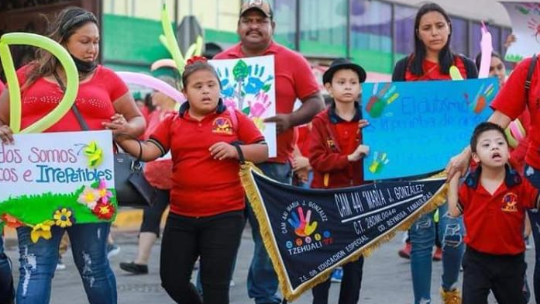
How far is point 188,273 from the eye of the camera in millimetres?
5255

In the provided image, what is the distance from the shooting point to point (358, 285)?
576 centimetres

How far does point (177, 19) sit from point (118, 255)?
27.6ft

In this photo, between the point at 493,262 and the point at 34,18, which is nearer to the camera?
the point at 493,262

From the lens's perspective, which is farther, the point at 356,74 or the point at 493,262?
the point at 356,74

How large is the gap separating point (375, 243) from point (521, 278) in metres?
0.95

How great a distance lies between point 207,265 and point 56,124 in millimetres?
1111

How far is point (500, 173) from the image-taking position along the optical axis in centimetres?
497

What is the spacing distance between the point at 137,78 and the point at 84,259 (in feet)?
5.30

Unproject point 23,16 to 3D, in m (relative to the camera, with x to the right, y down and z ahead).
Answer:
(-4.64, -2.54, 17.86)

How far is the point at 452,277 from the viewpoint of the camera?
600cm

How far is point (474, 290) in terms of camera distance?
16.1 ft

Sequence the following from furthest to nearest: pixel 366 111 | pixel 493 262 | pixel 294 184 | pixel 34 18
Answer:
pixel 34 18 → pixel 294 184 → pixel 366 111 → pixel 493 262

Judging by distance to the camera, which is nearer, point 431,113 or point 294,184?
point 431,113

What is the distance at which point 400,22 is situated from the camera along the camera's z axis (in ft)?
80.8

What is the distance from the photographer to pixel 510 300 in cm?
492

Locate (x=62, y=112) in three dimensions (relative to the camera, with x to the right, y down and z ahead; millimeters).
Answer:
(-1068, -205, 4873)

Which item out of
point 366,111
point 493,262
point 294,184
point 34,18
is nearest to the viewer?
point 493,262

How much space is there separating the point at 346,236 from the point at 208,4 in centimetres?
1412

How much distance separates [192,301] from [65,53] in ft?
5.16

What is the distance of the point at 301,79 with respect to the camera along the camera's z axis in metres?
6.53

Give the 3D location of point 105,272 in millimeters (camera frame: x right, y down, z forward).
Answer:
(-891, 654, 5127)

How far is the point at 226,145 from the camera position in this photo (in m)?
5.11
